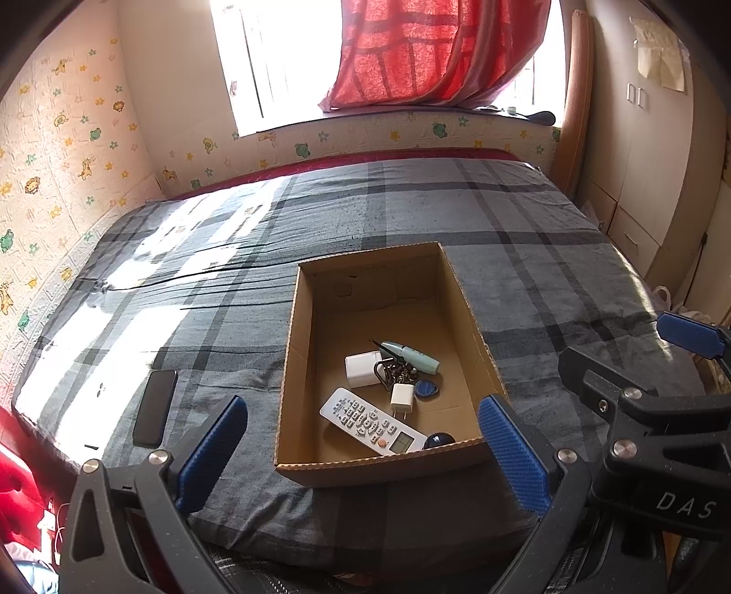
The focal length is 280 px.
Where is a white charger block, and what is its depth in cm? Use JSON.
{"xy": [359, 366], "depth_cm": 37.7}
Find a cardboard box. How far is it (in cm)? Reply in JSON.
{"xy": [402, 294], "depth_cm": 46.6}
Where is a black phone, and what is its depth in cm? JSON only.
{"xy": [156, 400], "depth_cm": 38.7}
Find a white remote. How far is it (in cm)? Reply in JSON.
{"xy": [377, 430], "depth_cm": 32.0}
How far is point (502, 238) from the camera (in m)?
0.579
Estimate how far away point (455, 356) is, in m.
0.391
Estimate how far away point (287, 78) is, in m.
1.118
